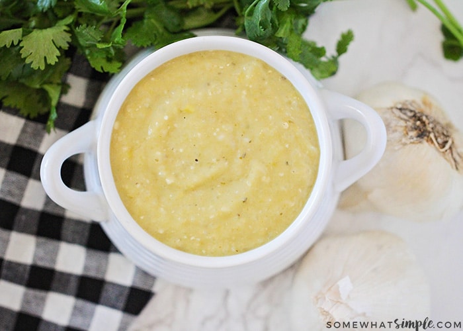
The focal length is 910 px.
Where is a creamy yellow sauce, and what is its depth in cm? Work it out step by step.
Location: (213, 152)
Edges: (110, 154), (319, 150)
Apparent size = sqrt((319 - 110)^2 + (154 - 150)^2) = 209 px
True size ≈ 11.1 cm
Depth = focal length * true size / apparent size = 910 * 11.1 / 209 = 48.3 cm
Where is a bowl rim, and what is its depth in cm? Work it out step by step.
Location: (188, 49)
Edges: (106, 198), (319, 96)
Apparent size = sqrt((319 - 106)^2 + (198 - 96)^2) = 236 px
True size ≈ 12.6 cm
Depth = focal length * true size / apparent size = 910 * 12.6 / 236 = 48.6 cm
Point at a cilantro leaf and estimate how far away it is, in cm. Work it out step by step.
Location: (44, 46)
Edges: (22, 57), (67, 32)
Apparent size = sqrt((67 - 22)^2 + (57 - 32)^2) = 51 px
True size ≈ 3.0 cm
Depth = focal length * true size / apparent size = 910 * 3.0 / 51 = 53.5 cm
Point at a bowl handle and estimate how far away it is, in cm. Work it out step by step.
Location: (372, 131)
Edges: (350, 98), (361, 176)
Apparent size = sqrt((361 - 350)^2 + (176 - 98)^2) = 79 px
True size ≈ 4.4 cm
Depth = focal length * true size / apparent size = 910 * 4.4 / 79 = 50.7 cm
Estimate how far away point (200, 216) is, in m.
0.481
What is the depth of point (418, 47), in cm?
61.0
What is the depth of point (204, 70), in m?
0.494
